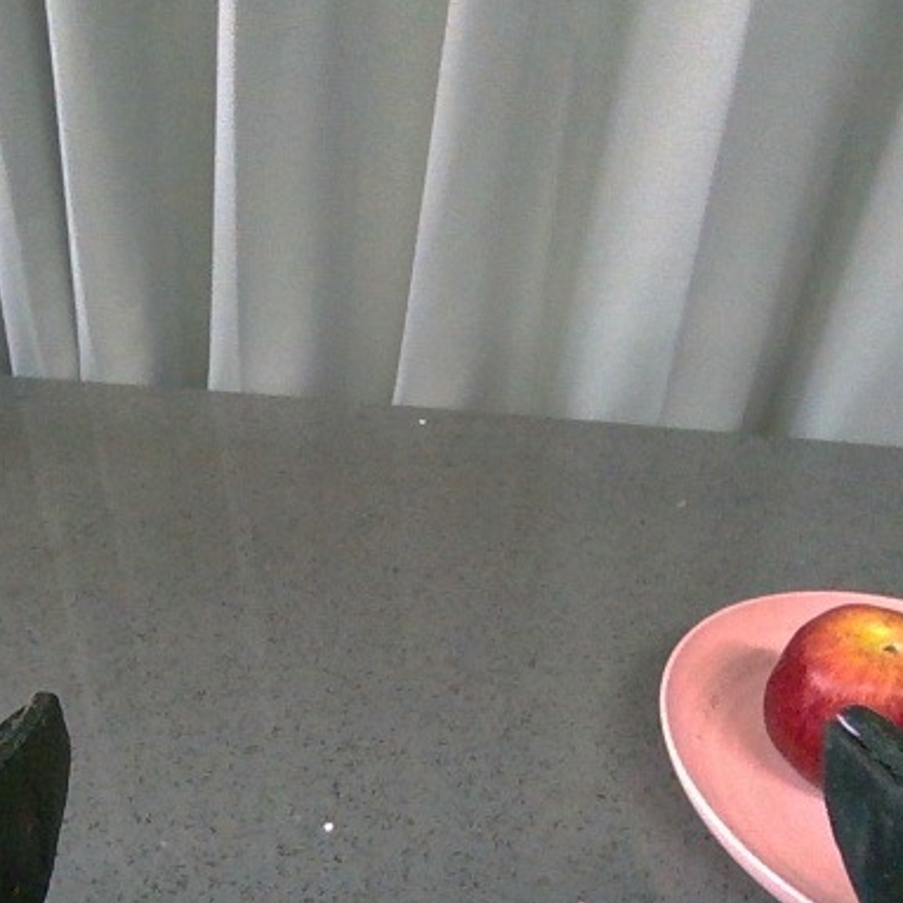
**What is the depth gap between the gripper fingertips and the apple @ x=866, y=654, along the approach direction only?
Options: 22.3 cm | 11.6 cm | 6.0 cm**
22.3 cm

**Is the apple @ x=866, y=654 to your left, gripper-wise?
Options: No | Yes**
No

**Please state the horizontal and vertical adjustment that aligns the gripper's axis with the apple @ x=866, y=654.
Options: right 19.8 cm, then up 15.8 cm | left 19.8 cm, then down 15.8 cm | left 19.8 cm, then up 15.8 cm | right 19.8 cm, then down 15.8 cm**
right 19.8 cm, then down 15.8 cm

